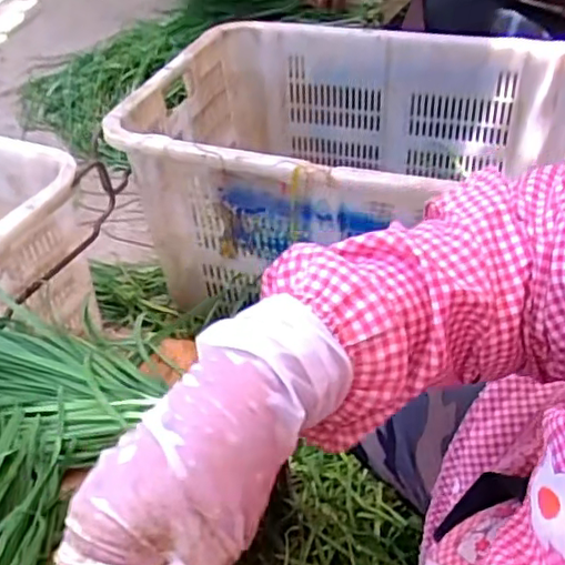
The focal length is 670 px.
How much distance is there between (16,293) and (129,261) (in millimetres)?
436

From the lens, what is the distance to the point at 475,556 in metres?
0.385

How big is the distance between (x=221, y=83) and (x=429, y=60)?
1.126 ft

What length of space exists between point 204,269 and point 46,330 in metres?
0.345

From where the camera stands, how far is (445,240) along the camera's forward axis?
32.3 cm

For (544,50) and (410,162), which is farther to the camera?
(410,162)

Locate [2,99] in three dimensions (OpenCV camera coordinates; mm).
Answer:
(-691, -452, 1684)

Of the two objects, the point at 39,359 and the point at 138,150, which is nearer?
the point at 39,359

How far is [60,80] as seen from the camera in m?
1.693

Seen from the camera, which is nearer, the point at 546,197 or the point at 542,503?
the point at 542,503

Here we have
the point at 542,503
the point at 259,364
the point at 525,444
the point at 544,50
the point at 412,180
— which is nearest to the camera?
the point at 259,364

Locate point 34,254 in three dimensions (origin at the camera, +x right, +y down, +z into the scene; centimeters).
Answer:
(-30.3, -3.4, 82.6)

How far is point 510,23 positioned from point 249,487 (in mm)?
1025

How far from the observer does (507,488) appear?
1.393ft

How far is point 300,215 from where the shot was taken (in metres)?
0.859

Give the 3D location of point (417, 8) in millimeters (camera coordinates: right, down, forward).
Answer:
(225, -454, 1111)

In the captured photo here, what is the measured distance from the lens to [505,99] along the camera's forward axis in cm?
108.0

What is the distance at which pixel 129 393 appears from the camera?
563 millimetres

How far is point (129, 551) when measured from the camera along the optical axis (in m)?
0.228

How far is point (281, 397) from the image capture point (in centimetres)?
25.1

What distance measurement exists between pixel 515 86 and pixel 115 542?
1.022 m

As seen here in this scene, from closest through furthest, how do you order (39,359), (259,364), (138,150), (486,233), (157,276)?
(259,364) < (486,233) < (39,359) < (138,150) < (157,276)

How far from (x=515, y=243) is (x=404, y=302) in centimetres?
7.2
